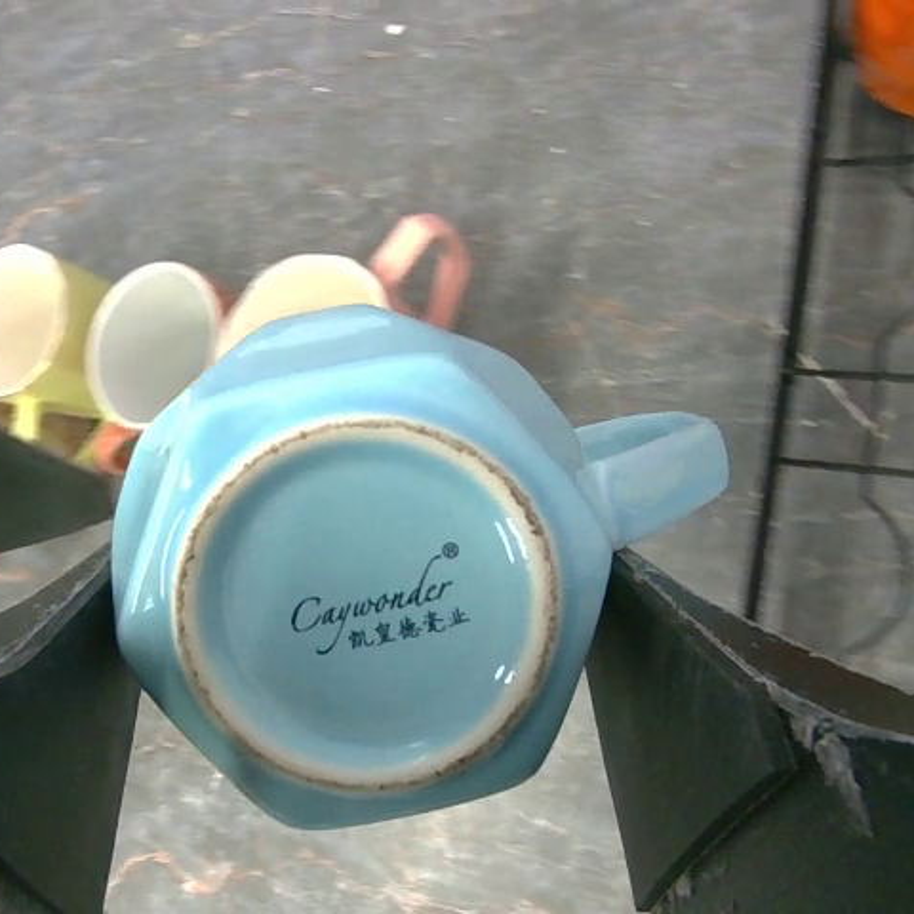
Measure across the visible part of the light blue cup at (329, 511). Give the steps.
Physical size: about 6.5 cm
Opposite edges: (169, 405), (578, 675)
Apparent size = sqrt((578 - 169)^2 + (675 - 405)^2) = 490 px
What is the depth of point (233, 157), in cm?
52.3
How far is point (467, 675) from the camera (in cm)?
10.4
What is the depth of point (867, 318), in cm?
34.6
